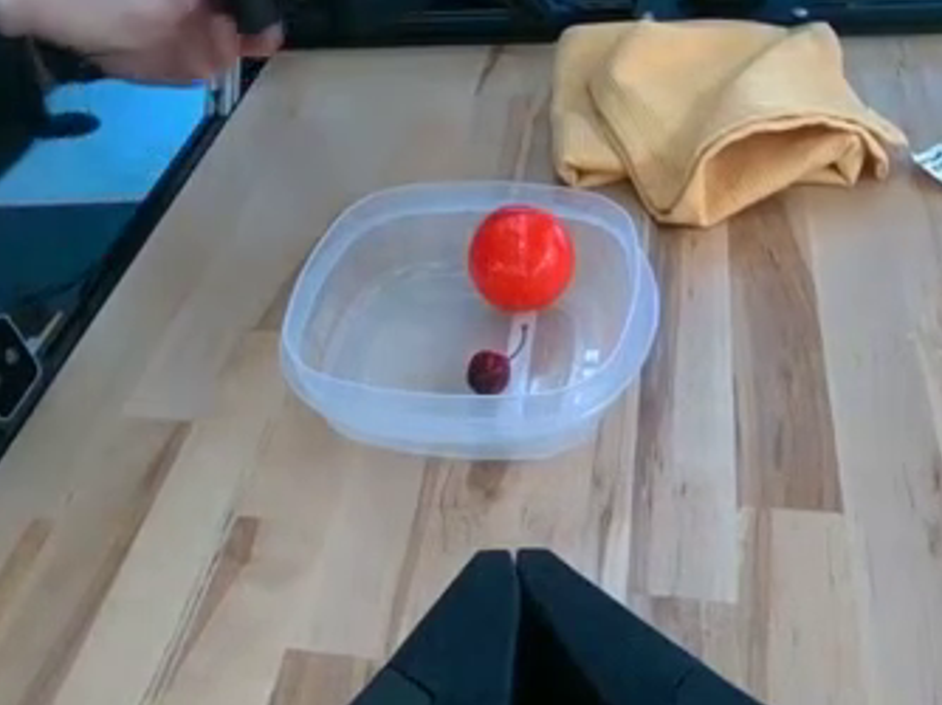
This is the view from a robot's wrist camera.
Input: Estimate how far from the lens the red round fruit @ column 520, row 255 is. A rough figure will do.
Output: 46cm
Input: What's the grasp width for the red round fruit @ column 520, row 255? A rough figure will do.
Output: 5cm
